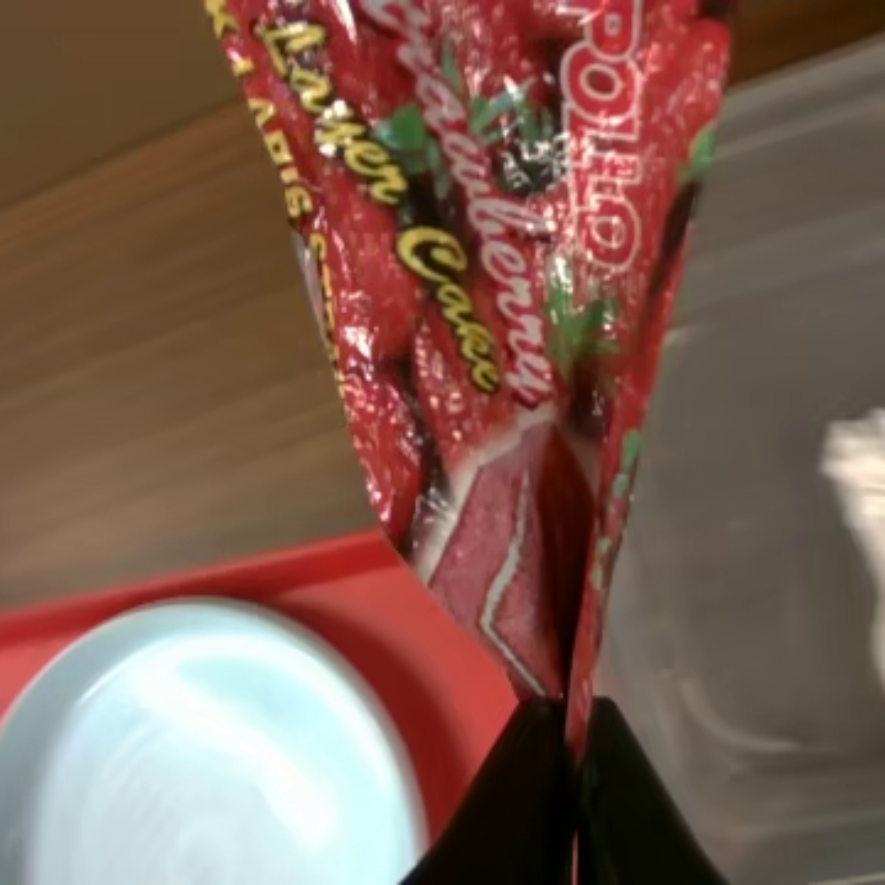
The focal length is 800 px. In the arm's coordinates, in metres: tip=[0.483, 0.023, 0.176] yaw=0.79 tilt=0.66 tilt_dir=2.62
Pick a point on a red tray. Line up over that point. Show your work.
Red tray: pixel (340, 586)
Spot straight below the gripper: (674, 654)
Gap right in the picture: about -0.125 m
Gap up in the picture: about 0.024 m
Picture right, in the arm's axes = (cos(yaw), sin(yaw)) = (cos(0.79), sin(0.79)) = (0.704, 0.710)
Picture up, in the arm's axes = (-sin(yaw), cos(yaw)) = (-0.710, 0.704)
Move = gap right * picture right + gap up * picture up = -0.125 * (0.704, 0.710) + 0.024 * (-0.710, 0.704) = (-0.105, -0.072) m
Target = tip + move = (0.483, 0.023) + (-0.105, -0.072) = (0.378, -0.049) m
Length of the move = sqrt((-0.105)^2 + (-0.072)^2) = 0.127 m
Lined up before the move (within 0.02 m)? 0.127 >= 0.02, so no
